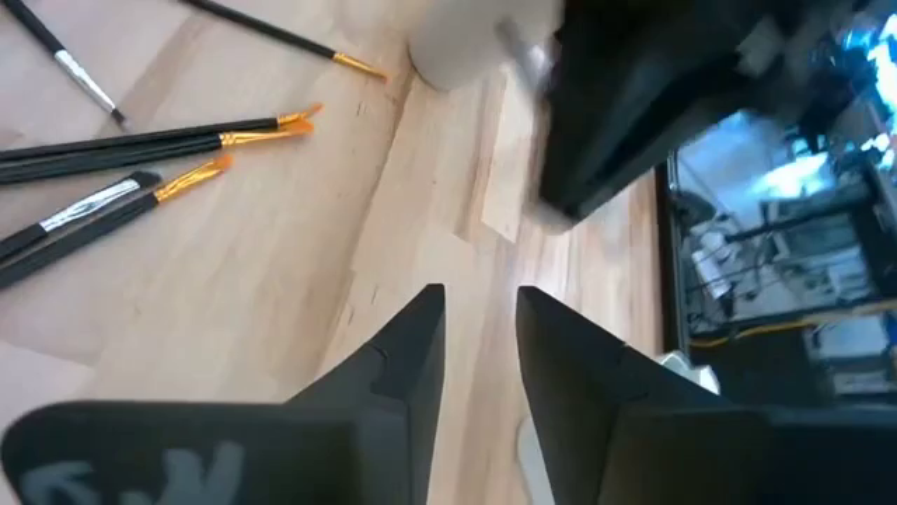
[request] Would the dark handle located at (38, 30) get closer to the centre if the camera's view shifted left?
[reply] yes
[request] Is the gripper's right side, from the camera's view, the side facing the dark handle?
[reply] no
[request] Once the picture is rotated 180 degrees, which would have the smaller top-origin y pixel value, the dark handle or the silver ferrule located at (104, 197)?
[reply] the silver ferrule
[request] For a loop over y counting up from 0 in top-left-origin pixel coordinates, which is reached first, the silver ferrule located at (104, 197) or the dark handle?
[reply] the dark handle
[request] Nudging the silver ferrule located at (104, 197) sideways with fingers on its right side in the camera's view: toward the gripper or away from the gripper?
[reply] away from the gripper
